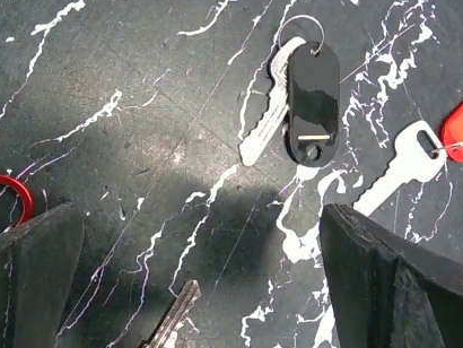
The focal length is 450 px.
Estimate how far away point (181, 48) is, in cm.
16.2
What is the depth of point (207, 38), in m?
0.164
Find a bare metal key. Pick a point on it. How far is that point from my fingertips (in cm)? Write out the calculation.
Where the fingertips would meet: pixel (200, 211), depth ≈ 14.9 cm
Bare metal key: pixel (252, 146), depth ≈ 16.9 cm
Forward = object depth − fingertip depth = 16.9 − 14.9 = 2.0 cm
Right of the fingertips ≈ 1.9 cm
Down from the fingertips ≈ -2.2 cm
Total distance = √(forward² + right² + down²) = √(2.0² + 1.9² + (-2.2)²) = 3.5 cm
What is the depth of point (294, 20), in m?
0.174
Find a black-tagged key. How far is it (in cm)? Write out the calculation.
Position in the image: (312, 71)
Edge pixels: (313, 42), (313, 166)
Apparent span = 166 − 42 = 124 px
Physical span ≈ 4.8 cm
Depth = focal length × physical span ÷ apparent span = 450 × 4.8 ÷ 124 = 17.4 cm
